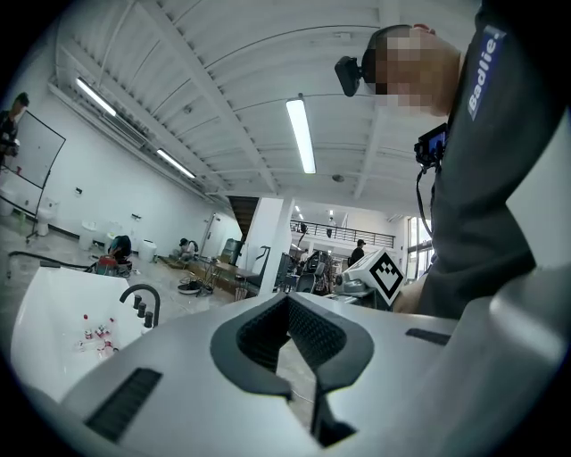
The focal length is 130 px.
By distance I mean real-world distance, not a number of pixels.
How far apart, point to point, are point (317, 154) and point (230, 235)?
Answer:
4.36 meters.
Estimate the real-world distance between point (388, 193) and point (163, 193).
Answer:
6.37 meters.
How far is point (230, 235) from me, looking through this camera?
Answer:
5.15 meters.
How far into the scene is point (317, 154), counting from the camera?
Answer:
2.18 meters.
